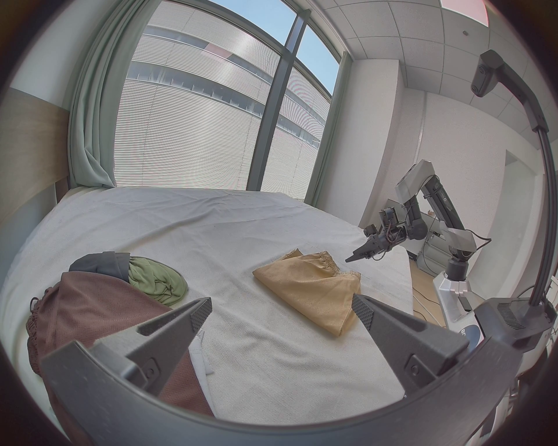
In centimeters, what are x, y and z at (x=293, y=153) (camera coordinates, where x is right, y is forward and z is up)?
(18.7, 180.1, 88.0)

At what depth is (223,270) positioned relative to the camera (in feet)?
1.201

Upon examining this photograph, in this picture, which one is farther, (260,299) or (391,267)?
(391,267)

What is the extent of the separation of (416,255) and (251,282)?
2.913 meters

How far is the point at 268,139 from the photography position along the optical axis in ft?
4.695

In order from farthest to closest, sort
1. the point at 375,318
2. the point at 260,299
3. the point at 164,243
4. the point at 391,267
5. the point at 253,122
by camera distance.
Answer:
the point at 253,122 → the point at 391,267 → the point at 164,243 → the point at 260,299 → the point at 375,318

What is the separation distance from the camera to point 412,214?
0.339 metres

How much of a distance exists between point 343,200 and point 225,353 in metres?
2.227

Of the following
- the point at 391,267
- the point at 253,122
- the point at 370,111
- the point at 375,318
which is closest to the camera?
the point at 375,318

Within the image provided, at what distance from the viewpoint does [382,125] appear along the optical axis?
1576 millimetres

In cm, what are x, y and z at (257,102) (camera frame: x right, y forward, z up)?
(-21.1, 126.2, 121.3)

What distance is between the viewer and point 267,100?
1329mm

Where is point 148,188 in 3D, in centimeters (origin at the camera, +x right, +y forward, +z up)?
(-87.7, 80.1, 23.7)

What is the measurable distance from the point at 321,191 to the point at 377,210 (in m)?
1.053

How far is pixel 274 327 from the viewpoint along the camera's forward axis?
0.257 m

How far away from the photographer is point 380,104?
1.504 metres

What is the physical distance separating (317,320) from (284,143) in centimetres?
177.9

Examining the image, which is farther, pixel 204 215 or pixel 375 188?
pixel 375 188

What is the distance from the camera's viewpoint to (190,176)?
110.6 cm

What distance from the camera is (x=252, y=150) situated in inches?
58.54

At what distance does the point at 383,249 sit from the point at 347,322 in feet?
0.741

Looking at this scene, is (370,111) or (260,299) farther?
(370,111)

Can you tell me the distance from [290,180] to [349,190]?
2.832ft
